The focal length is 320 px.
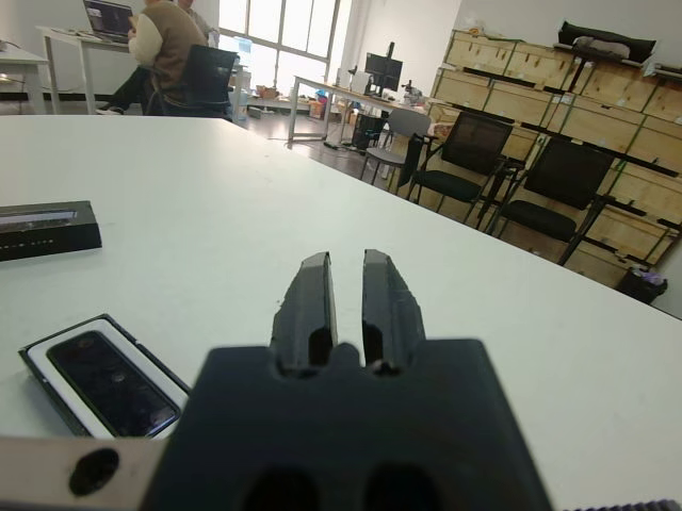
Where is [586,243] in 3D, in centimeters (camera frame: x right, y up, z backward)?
(183.5, 23.4, -246.6)

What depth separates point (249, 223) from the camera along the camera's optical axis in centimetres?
41.5

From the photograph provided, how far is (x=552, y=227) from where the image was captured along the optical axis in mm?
2144

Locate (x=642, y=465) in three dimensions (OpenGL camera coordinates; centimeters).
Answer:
(21.9, -14.6, -23.1)

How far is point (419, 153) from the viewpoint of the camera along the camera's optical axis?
250.2cm

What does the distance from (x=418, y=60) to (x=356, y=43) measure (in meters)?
1.167

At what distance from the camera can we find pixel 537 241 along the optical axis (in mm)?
2516

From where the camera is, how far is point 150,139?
0.607 meters

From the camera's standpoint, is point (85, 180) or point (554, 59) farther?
point (554, 59)

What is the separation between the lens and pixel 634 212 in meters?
2.263

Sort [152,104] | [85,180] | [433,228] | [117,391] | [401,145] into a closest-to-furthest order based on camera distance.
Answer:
[117,391]
[85,180]
[433,228]
[152,104]
[401,145]

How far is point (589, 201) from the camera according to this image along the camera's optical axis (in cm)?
224.4

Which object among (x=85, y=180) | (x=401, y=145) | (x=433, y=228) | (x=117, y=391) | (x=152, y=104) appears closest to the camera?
(x=117, y=391)

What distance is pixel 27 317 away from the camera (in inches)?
8.36

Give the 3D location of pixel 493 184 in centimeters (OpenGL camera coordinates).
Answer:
(109.1, 68.2, -243.7)

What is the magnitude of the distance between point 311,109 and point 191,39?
313.6cm

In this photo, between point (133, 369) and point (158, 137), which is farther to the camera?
point (158, 137)

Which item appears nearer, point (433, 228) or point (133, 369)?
point (133, 369)

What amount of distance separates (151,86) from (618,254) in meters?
3.600

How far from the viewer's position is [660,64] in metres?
2.091

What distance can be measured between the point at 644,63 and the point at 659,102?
31.0 cm

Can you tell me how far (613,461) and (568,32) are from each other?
3187 millimetres

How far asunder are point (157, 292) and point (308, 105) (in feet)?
17.495
